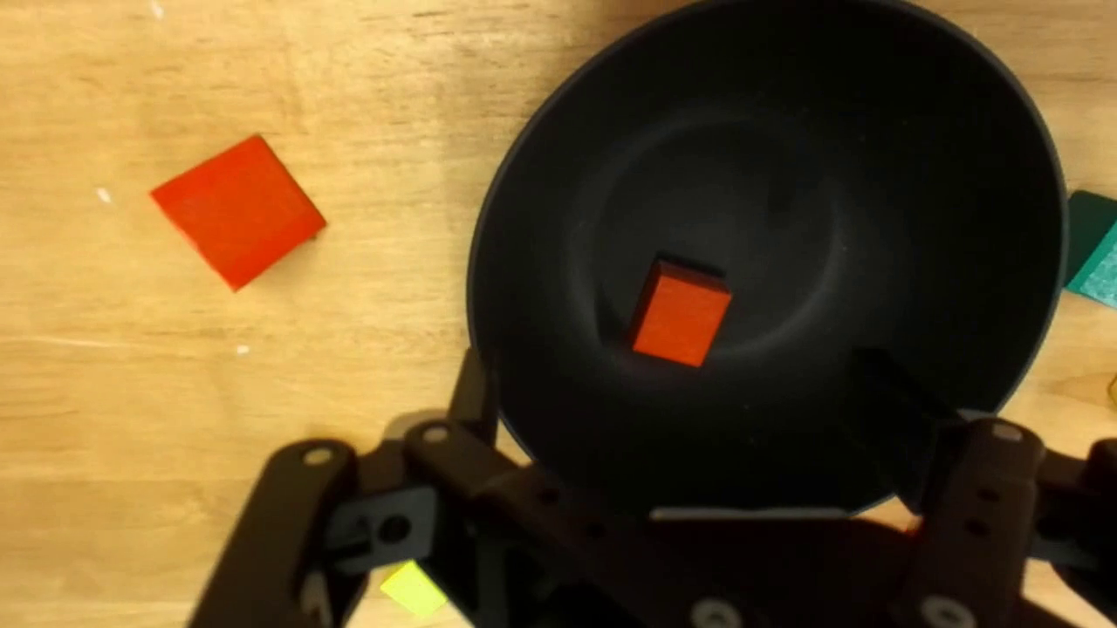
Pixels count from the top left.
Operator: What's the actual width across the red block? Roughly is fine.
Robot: The red block: about 0.03m.
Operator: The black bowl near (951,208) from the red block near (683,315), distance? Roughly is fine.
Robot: approx 0.09m
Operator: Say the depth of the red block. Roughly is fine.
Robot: Roughly 0.24m from the viewpoint.
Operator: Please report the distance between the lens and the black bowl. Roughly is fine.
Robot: Approximately 0.21m.
